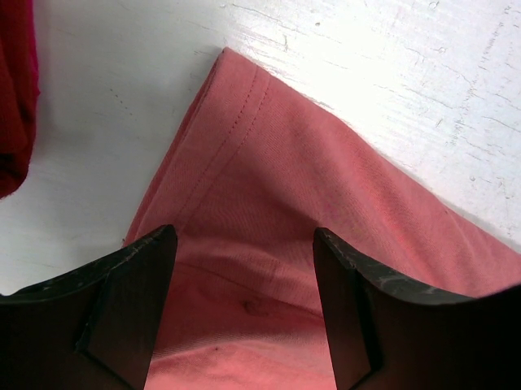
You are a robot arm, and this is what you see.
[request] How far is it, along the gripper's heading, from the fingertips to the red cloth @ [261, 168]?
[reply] 21mm
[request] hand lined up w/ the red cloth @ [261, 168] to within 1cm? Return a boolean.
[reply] False
